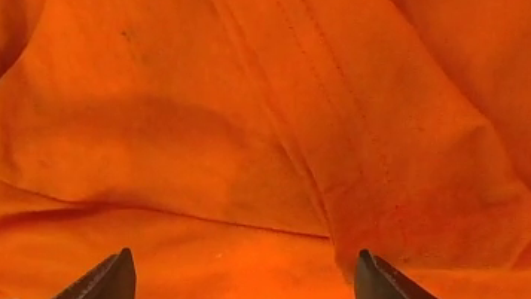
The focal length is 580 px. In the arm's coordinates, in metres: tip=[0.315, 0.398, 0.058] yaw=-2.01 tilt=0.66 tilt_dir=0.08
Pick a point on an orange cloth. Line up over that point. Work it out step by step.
Orange cloth: pixel (280, 51)
Going straight down, the gripper lands at: (285, 221)
Error right in the picture ≈ -0.002 m
Error up in the picture ≈ 0.051 m
Picture right, in the arm's axes = (cos(yaw), sin(yaw)) = (cos(-2.01), sin(-2.01)) = (-0.425, -0.905)
Picture up, in the arm's axes = (-sin(yaw), cos(yaw)) = (0.905, -0.425)
Move = error right × picture right + error up × picture up = -0.002 × (-0.425, -0.905) + 0.051 × (0.905, -0.425) = (0.047, -0.020) m
Target = tip + move = (0.315, 0.398) + (0.047, -0.020) = (0.362, 0.378) m
Length of the move = √(0.047² + (-0.020)²) = 0.051 m
Lined up before moving (within 0.02 m)? 0.051 ≥ 0.02, so no
